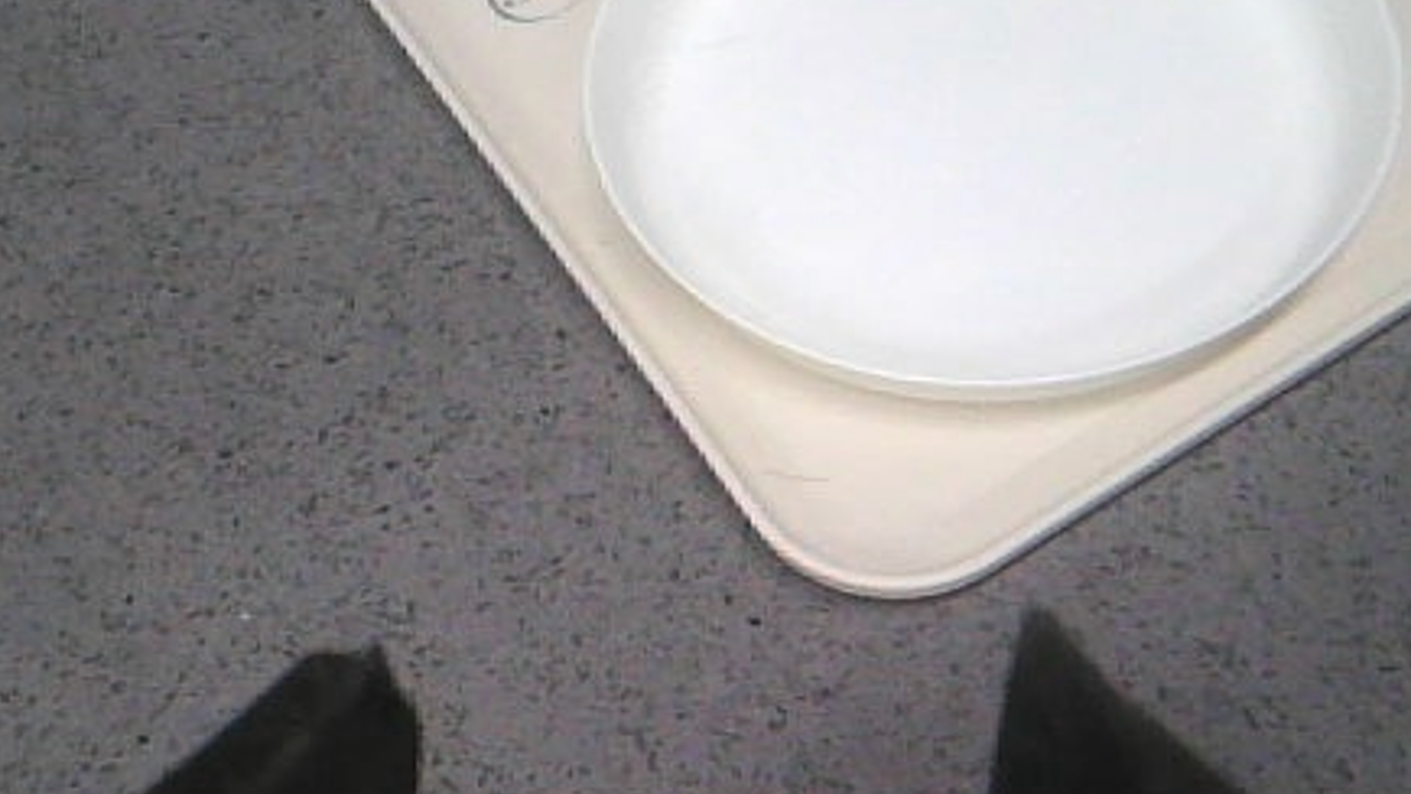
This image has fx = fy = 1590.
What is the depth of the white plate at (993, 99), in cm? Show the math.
True size ≈ 18.2 cm
Edges: (586, 97), (1399, 97)
Size in pixels = 1399 − 586 = 813 px
Depth = focal length × true size / size in pixels = 1590 × 18.2 / 813 = 35.6 cm
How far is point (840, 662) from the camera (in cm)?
31.2
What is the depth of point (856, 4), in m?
0.404
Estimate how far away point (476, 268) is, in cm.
37.7
